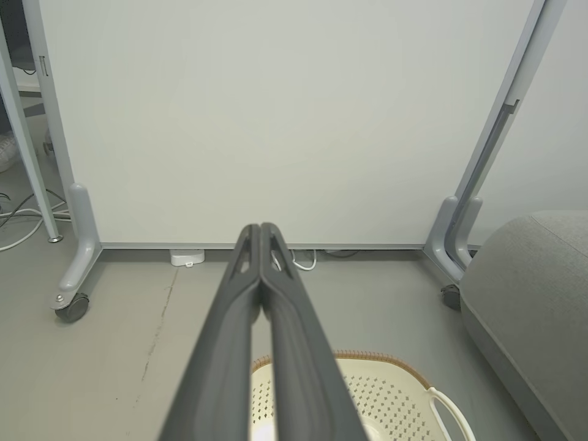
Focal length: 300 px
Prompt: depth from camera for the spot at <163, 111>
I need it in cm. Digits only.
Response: 60.3

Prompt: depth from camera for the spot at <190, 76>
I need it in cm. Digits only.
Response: 57.9

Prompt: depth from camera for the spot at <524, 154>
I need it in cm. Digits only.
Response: 82.5

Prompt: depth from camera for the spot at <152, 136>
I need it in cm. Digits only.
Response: 62.7

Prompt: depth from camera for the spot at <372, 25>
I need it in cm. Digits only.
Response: 59.3

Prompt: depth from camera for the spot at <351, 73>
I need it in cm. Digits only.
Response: 63.6

